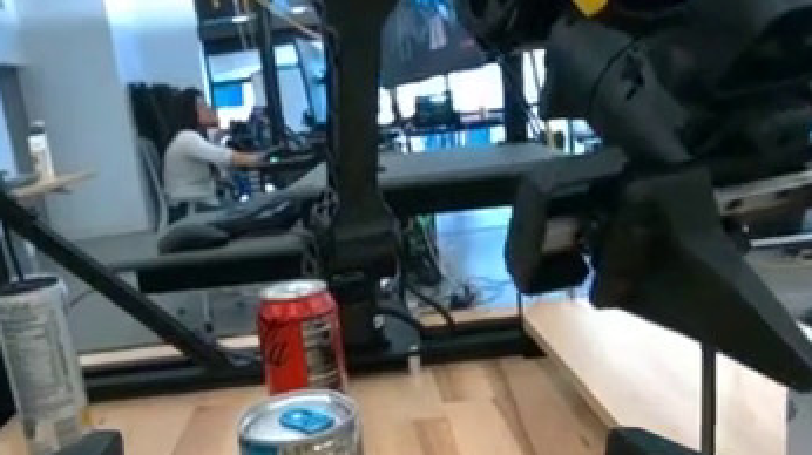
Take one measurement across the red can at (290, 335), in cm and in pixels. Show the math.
Real size ≈ 6.3 cm
Edges: (259, 337), (338, 334)
Size in the image = √((338 - 259)² + (337 - 334)²) = 79 px
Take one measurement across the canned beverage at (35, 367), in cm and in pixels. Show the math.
Real size ≈ 5.7 cm
Edges: (7, 374), (77, 357)
Size in the image = √((77 - 7)² + (374 - 357)²) = 72 px
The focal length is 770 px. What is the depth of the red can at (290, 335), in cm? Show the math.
Distance from the camera = focal length × real size / size in the image = 770 × 6.3 / 79 = 61.4 cm
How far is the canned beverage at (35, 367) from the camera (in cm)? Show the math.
Distance from the camera = focal length × real size / size in the image = 770 × 5.7 / 72 = 61.0 cm
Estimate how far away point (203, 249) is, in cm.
128.8
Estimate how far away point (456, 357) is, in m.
0.770
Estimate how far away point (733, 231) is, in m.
0.290
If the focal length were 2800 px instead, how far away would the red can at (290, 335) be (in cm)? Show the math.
Distance from the camera = focal length × real size / size in the image = 2800 × 6.3 / 79 = 223.3 cm
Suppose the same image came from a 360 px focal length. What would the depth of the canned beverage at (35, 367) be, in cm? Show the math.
Distance from the camera = focal length × real size / size in the image = 360 × 5.7 / 72 = 28.5 cm
